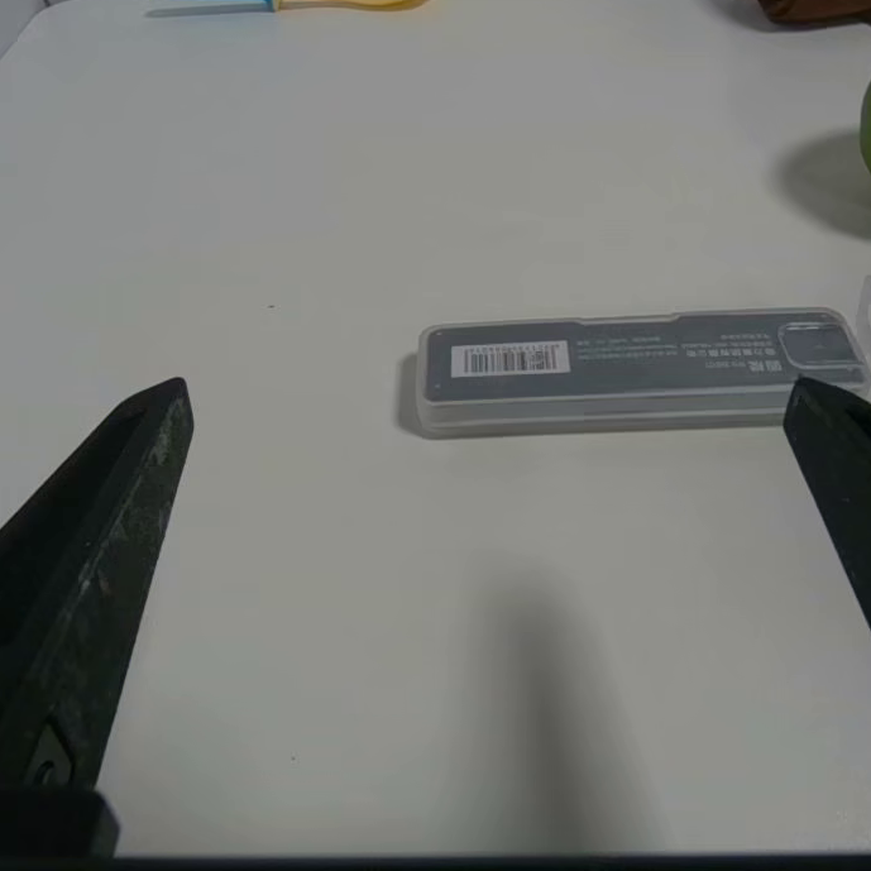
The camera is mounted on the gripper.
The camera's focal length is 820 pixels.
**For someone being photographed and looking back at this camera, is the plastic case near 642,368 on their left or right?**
Left

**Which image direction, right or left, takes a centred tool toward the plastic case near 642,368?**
Right

